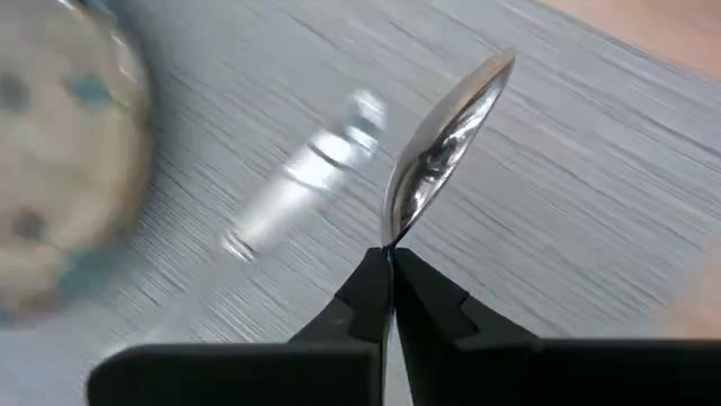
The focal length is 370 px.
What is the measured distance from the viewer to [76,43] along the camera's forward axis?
20.9 centimetres

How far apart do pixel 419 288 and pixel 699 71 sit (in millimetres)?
174

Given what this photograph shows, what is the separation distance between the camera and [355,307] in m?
0.069

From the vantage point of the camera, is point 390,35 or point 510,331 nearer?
point 510,331

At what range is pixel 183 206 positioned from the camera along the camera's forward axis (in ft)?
0.668

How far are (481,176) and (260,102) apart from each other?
12.1cm

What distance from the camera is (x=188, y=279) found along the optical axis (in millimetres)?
201

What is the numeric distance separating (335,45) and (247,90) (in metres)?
0.053

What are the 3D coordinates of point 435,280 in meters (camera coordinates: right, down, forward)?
(0.017, 0.017, 0.082)

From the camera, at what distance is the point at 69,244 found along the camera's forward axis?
20.4 centimetres

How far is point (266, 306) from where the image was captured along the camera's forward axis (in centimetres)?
19.2

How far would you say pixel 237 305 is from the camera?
195mm

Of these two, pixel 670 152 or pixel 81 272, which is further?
pixel 81 272

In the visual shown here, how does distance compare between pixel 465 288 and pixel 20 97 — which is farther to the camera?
pixel 20 97

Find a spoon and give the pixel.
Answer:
(445,140)

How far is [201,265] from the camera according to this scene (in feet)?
0.656

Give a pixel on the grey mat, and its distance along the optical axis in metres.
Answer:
(586, 182), 0.165 metres

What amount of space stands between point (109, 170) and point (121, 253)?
4.8 centimetres

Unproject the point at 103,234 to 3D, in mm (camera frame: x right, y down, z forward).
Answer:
(-144, 17, 204)
